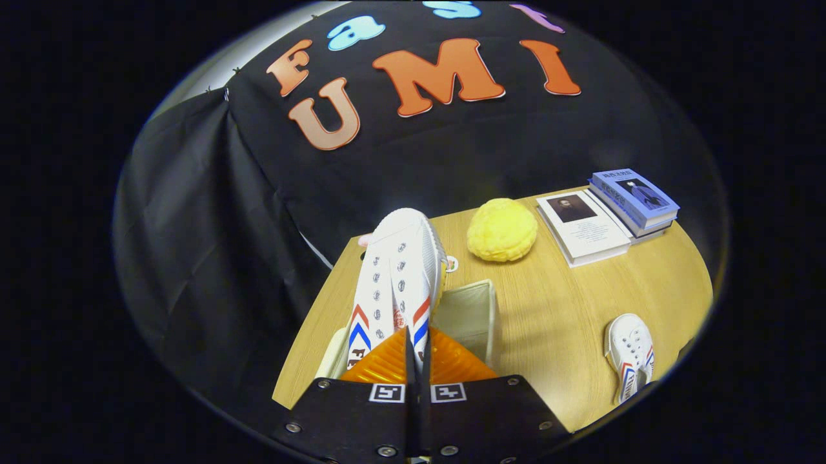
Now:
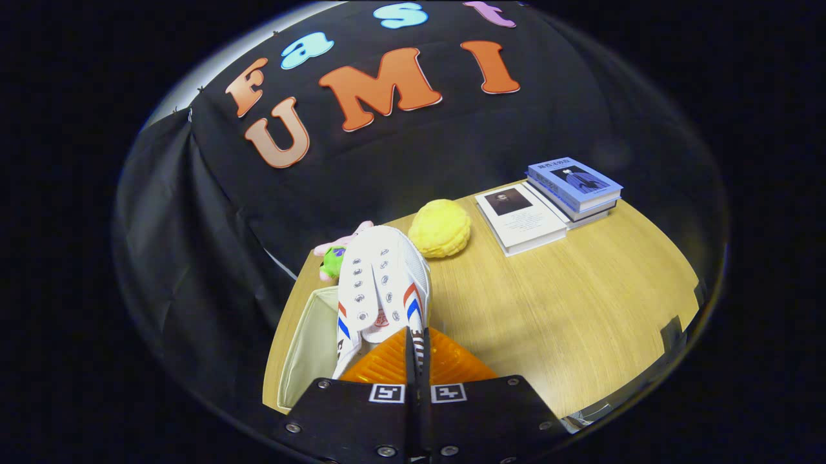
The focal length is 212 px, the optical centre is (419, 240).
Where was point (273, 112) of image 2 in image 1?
[321, 92]
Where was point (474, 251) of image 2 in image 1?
[536, 258]
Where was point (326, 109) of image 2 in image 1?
[380, 92]
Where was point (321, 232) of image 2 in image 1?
[363, 220]
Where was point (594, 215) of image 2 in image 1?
[653, 233]
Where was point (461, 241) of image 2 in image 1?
[526, 247]
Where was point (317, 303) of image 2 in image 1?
hidden
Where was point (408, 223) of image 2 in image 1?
[466, 220]
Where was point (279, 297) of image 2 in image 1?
[309, 283]
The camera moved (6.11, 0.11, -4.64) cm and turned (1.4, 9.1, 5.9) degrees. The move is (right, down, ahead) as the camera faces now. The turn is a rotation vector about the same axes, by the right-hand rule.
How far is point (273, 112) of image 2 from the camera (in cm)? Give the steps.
In image 1: (321, 92)
Lens distortion: too large to triangulate
Depth by eye ≈ 51.4 cm
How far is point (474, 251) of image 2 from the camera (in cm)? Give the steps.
In image 1: (536, 258)
Lens distortion: too large to triangulate
Depth by eye ≈ 50.4 cm
